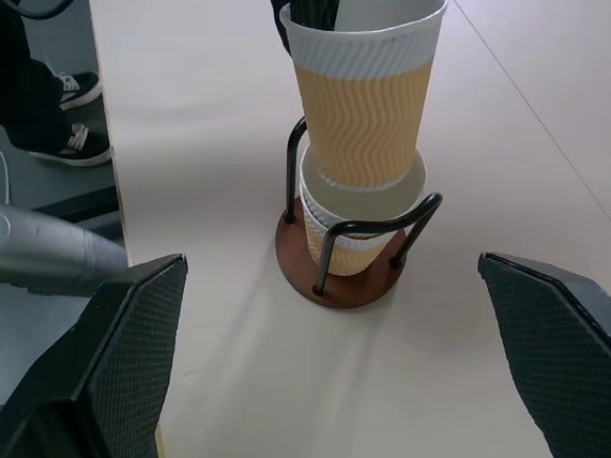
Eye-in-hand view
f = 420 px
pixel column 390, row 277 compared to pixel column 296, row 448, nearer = Pixel column 296, row 448
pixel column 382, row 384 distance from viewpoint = 0.294 metres
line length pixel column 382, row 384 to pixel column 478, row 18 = 0.398 metres
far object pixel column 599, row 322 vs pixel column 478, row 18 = Pixel column 478, row 18
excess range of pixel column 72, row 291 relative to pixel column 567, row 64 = 0.082 metres
